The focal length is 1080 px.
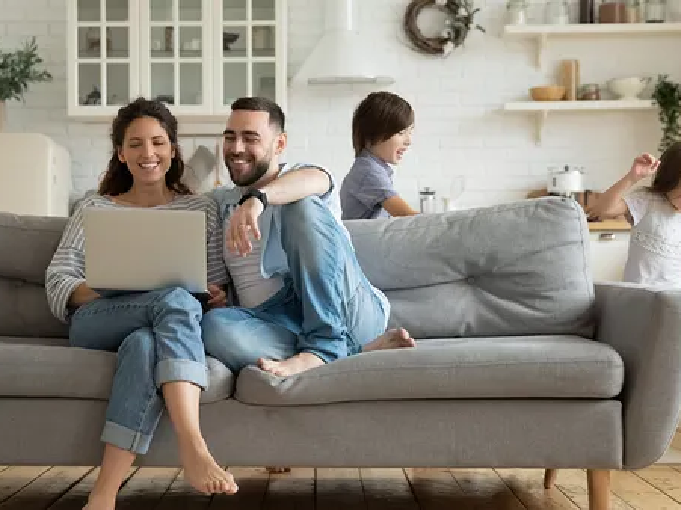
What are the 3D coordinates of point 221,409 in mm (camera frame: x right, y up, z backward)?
(-270, -350, -2449)

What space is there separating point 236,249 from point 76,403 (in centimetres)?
50

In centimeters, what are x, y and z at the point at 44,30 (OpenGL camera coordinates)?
(-170, 129, -622)

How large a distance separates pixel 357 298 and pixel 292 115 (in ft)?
12.0

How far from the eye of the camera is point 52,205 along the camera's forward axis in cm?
573

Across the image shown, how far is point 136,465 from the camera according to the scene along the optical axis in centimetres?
244

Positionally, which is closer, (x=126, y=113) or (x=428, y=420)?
(x=428, y=420)

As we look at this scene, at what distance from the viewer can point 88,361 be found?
2457 millimetres

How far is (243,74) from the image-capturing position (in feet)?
19.6

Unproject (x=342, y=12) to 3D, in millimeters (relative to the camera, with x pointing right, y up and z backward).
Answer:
(8, 1334, -5965)

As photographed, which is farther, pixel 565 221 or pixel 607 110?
pixel 607 110

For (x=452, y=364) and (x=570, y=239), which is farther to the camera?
(x=570, y=239)

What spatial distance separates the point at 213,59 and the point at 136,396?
3.87 meters

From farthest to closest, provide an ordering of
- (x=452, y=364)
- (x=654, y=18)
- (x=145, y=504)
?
(x=654, y=18), (x=145, y=504), (x=452, y=364)

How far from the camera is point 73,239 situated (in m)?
2.84

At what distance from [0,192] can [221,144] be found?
1.23m

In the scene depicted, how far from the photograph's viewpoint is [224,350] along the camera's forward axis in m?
2.54

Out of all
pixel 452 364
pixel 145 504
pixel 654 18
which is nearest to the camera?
pixel 452 364

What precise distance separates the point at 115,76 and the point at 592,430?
4.19m

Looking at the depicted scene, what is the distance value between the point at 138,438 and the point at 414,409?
2.03 ft

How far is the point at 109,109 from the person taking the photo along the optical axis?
233 inches

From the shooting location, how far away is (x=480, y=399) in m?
2.46

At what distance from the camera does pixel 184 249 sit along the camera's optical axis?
2487 mm
